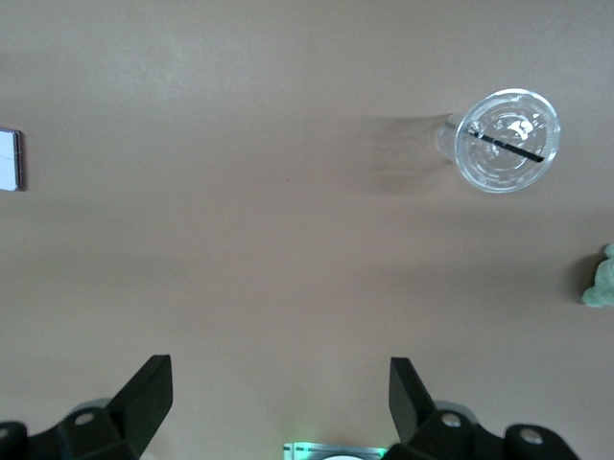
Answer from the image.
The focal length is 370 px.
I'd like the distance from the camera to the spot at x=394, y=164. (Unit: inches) Estimated at 19.8 inches.
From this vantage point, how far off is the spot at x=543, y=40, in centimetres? Looks like 45.2 centimetres.
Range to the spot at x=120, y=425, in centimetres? The depth is 11.2 centimetres.
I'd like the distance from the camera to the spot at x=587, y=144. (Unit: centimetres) Somewhere near 48.3 centimetres.
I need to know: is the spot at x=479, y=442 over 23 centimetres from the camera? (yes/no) no
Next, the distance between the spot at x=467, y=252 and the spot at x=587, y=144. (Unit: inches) ~8.1 inches
